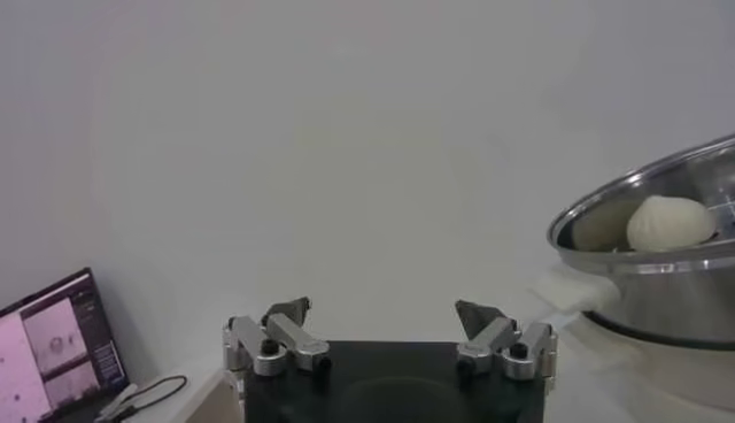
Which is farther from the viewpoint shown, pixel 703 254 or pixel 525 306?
pixel 525 306

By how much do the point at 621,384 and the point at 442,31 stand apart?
579mm

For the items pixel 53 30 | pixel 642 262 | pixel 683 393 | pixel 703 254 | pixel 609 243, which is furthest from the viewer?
pixel 53 30

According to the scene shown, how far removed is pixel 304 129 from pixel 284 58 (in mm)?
135

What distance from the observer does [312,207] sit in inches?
27.96

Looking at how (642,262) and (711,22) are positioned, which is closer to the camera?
(642,262)

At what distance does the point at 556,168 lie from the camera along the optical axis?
661 millimetres

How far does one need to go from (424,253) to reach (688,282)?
1.513 ft

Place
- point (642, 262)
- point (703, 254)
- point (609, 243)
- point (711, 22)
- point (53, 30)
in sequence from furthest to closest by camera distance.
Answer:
point (53, 30) → point (711, 22) → point (609, 243) → point (642, 262) → point (703, 254)

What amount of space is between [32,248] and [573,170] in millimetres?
1072

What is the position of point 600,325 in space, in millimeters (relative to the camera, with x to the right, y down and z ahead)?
(210, 102, 341)

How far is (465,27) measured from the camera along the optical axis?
2.147 ft

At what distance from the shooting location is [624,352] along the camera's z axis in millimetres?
312

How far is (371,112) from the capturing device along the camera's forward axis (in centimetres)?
68.7

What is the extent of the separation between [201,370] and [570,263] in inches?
23.70

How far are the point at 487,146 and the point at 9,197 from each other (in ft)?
3.15

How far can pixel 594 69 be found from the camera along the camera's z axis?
635 mm

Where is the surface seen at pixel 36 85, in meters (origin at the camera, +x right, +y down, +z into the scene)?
(-0.662, -0.253, 0.744)

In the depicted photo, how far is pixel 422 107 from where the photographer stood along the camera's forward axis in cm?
67.7

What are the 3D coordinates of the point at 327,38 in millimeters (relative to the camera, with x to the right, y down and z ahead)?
(-75, -316, 683)

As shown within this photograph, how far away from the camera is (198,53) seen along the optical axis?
2.326ft

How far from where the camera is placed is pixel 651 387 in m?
0.32
